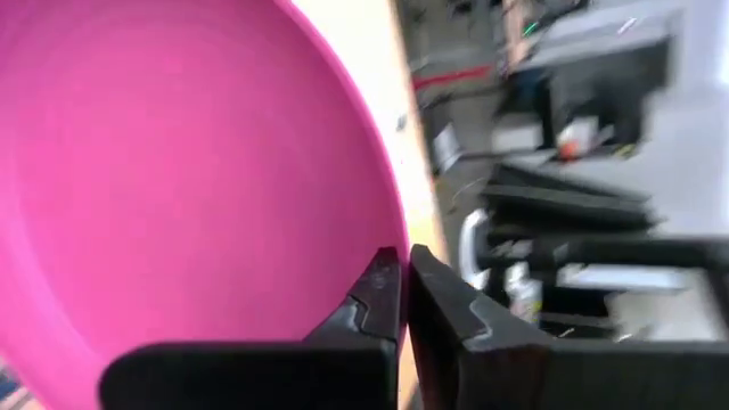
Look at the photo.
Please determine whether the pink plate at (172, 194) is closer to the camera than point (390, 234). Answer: Nope
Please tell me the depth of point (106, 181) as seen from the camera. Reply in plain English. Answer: Estimated at 13.9 centimetres.
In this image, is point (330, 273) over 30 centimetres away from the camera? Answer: Nope
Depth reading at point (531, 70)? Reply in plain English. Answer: I'd say 276.0 centimetres.
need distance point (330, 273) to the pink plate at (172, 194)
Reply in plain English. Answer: 6.8 centimetres or so.
